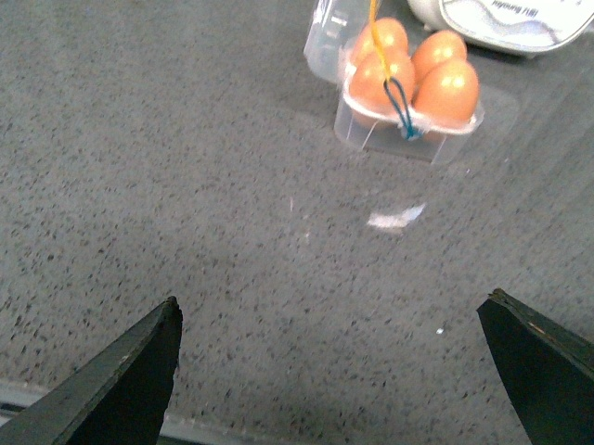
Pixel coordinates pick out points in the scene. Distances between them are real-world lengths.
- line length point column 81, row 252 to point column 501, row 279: 9.1 in
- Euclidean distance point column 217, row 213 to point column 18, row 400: 4.7 in
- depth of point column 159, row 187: 8.5 in
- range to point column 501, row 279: 8.5 in
